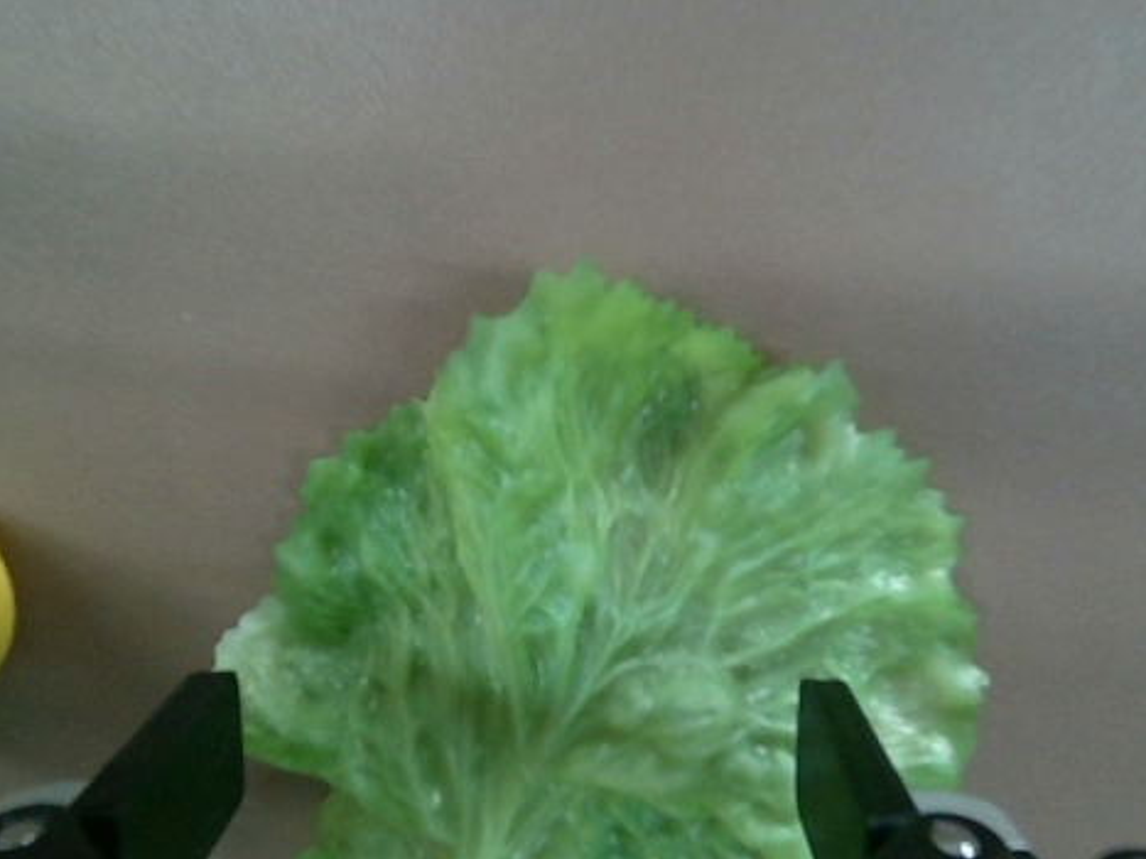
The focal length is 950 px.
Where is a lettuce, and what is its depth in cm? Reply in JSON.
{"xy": [565, 585], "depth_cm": 14.8}
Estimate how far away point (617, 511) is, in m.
0.151
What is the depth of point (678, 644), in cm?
15.3
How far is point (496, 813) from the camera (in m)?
0.151
